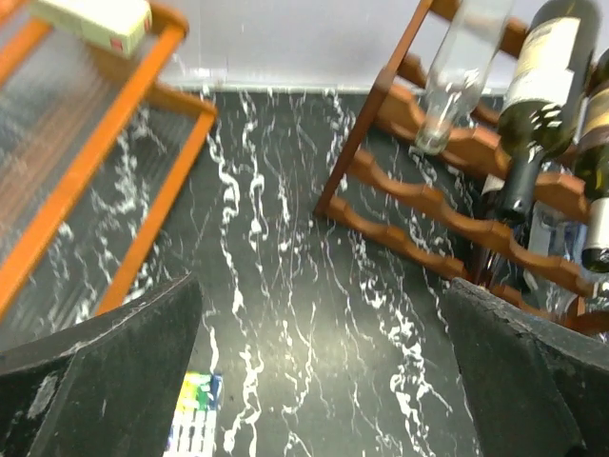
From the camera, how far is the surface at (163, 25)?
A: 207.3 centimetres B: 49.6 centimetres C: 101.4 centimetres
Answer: B
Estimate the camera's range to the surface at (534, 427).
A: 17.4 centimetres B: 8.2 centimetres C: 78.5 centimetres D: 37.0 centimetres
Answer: B
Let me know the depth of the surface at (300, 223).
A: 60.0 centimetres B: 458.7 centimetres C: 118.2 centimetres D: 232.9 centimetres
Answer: A
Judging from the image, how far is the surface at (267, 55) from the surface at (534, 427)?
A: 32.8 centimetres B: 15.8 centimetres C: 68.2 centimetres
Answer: C
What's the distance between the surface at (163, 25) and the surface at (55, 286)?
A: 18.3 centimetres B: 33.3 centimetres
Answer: B
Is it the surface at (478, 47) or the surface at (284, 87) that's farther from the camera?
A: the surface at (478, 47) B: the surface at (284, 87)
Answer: B
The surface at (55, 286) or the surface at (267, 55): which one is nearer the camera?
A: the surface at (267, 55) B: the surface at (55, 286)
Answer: B
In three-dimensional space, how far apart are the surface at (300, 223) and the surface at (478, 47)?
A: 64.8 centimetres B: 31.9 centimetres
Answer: B
